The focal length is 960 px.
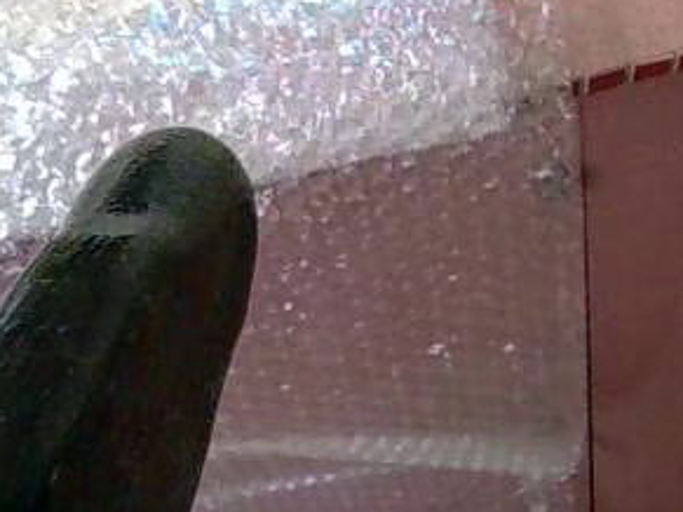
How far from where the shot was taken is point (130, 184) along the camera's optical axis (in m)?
0.09

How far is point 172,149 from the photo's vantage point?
0.10 metres

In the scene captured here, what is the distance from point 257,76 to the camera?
28.7 centimetres

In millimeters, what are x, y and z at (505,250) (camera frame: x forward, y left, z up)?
(335, -59, 2)

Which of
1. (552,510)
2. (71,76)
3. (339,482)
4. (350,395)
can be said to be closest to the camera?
(71,76)

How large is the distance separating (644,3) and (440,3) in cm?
8.7

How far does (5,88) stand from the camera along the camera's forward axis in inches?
11.18

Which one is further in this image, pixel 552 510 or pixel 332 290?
pixel 552 510

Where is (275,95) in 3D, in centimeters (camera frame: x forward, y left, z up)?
(28.8, 1.9, 4.9)

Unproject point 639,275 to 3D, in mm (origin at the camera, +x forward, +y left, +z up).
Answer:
(497, -159, -11)

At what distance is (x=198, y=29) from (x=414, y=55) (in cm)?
6.5

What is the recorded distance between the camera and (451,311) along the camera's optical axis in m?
0.35

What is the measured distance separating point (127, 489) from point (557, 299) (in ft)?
0.98

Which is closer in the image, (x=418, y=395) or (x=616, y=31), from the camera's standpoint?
(x=616, y=31)

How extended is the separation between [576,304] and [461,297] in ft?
0.15

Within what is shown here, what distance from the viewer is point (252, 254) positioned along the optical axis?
0.343ft

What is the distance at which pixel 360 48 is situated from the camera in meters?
0.29

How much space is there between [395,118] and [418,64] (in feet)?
0.06

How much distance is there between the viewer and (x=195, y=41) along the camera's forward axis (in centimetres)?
28.6

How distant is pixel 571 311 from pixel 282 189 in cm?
12.9

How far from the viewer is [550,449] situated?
17.20 inches

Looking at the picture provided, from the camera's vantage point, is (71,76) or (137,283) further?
(71,76)

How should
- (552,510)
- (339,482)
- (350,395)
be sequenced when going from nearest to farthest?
(350,395) → (339,482) → (552,510)
